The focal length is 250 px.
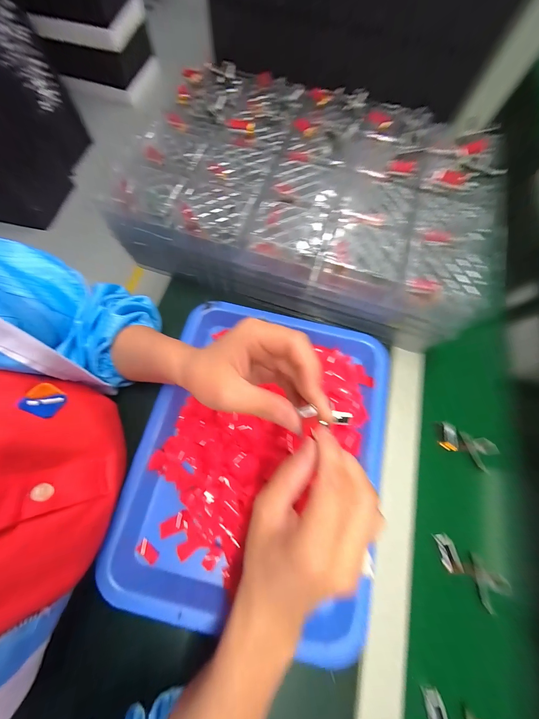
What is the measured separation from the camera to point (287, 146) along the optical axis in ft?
1.055

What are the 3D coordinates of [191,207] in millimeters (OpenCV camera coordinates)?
(-89, -173, 283)

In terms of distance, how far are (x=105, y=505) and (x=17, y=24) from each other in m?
1.916

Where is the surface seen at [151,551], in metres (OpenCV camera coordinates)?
(-0.125, 0.203, 0.263)

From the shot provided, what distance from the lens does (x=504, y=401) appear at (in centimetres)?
131.9

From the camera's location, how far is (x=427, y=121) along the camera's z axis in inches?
13.32

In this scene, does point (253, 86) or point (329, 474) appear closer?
point (329, 474)

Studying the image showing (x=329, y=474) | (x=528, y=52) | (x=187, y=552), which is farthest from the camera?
(x=528, y=52)

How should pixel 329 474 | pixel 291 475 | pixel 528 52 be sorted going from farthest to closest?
pixel 528 52 → pixel 291 475 → pixel 329 474

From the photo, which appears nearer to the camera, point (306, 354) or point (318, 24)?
point (306, 354)

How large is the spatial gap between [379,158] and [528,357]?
1407 millimetres

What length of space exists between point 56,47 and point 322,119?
7.451ft

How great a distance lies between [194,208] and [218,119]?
15.5 cm

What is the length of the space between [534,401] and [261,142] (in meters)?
1.649

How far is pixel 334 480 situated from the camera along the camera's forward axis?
0.142 metres

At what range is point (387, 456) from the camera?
1.052 feet

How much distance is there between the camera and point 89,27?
1.328m

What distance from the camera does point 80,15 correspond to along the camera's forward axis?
1279mm

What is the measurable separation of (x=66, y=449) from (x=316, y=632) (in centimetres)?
27.3

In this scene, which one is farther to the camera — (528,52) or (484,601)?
(528,52)

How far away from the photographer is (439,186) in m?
0.304

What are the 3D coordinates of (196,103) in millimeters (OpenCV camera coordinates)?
(-99, -348, 339)

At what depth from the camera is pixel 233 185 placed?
297mm
